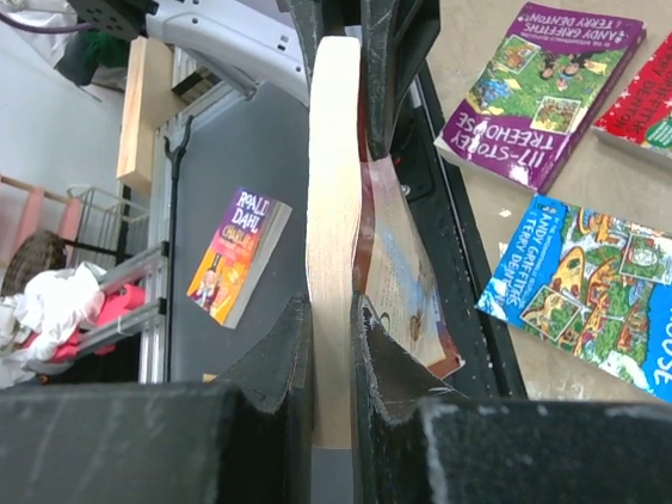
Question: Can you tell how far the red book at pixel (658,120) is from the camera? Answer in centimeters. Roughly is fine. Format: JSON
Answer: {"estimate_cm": 42}

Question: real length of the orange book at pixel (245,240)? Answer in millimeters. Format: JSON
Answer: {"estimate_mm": 193}

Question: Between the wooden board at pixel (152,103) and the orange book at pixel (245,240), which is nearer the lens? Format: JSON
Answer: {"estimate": "orange book"}

